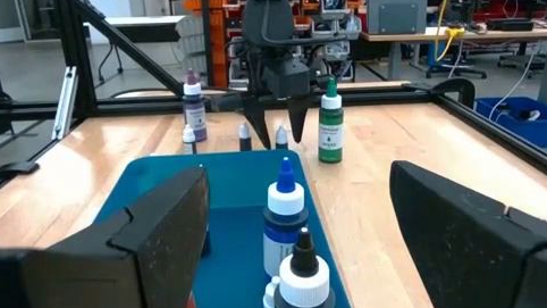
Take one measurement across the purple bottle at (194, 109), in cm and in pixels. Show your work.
True size ≈ 12.4 cm
Opposite edges: (190, 68), (198, 141)
Size in pixels = √((198 − 190)² + (141 − 68)²) = 73 px
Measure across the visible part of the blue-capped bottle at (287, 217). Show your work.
True size ≈ 3.1 cm
Opposite edges: (264, 217), (306, 217)
Size in pixels = 306 − 264 = 42 px
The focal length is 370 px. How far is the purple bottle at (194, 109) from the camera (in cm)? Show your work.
Distance = focal length × true size / size in pixels = 370 × 12.4 / 73 = 62.8 cm
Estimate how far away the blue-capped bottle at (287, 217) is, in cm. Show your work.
Distance = focal length × true size / size in pixels = 370 × 3.1 / 42 = 27.3 cm
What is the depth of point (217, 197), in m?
0.432
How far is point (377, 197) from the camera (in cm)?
44.6
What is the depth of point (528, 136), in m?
2.388
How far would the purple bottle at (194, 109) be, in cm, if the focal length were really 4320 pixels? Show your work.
Distance = focal length × true size / size in pixels = 4320 × 12.4 / 73 = 733.8 cm
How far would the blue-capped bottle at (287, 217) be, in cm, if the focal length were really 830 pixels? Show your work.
Distance = focal length × true size / size in pixels = 830 × 3.1 / 42 = 61.3 cm
